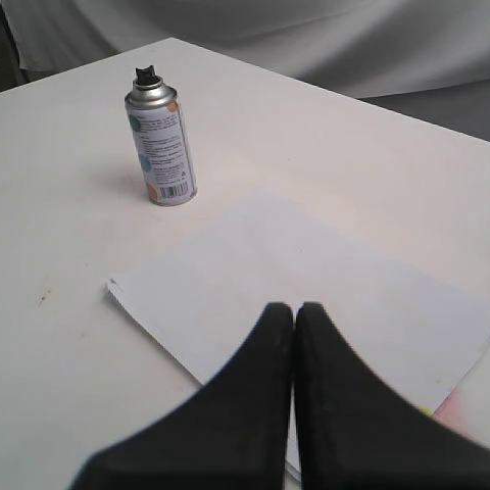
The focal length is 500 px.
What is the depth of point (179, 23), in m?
1.469
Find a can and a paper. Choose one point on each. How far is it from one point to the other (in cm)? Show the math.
Can: pixel (152, 106), depth ≈ 53.3 cm
Paper: pixel (418, 331), depth ≈ 44.1 cm
Gap across the image ≈ 33.6 cm
Depth gap = 53.3 - 44.1 = 9.2 cm
Straight-line distance = sqrt(gap across the image^2 + depth gap^2) = sqrt(33.6^2 + 9.2^2) = 34.8 cm
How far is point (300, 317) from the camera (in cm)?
10.7
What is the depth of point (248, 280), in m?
0.499
